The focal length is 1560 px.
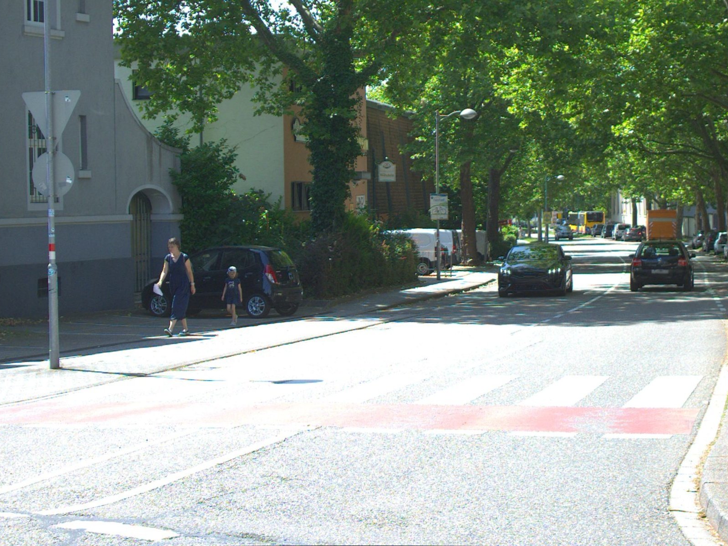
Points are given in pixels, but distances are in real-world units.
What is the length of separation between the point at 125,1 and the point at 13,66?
4.33m

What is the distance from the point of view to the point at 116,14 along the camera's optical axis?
34.9 m

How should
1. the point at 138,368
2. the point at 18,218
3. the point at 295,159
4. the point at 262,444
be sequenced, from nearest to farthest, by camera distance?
the point at 262,444 < the point at 138,368 < the point at 18,218 < the point at 295,159

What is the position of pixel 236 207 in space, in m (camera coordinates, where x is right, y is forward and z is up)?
(-3.10, 37.78, 1.58)

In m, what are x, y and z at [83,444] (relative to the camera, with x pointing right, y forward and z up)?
(-2.20, 12.20, -1.33)

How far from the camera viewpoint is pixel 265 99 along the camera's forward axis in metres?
46.4

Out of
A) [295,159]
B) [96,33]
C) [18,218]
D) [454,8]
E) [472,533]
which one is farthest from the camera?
[295,159]

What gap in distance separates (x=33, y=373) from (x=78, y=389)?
242 cm

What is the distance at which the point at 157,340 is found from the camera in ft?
85.8

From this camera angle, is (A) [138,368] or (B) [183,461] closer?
(B) [183,461]

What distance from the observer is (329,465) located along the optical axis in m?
10.8

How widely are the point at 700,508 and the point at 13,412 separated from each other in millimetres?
8036

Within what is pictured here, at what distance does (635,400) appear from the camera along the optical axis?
1472 cm

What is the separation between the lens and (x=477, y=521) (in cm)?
859

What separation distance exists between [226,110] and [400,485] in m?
32.6

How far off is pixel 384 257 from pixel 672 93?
12.0 metres

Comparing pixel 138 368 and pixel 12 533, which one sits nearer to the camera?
pixel 12 533

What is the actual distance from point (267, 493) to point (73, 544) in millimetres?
1811

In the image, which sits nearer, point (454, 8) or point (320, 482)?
point (320, 482)

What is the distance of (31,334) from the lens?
2765 cm

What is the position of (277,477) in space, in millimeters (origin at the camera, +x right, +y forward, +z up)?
(-573, 10291, -1338)

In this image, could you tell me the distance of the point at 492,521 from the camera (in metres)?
8.51

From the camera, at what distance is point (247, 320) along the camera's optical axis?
30.5 m
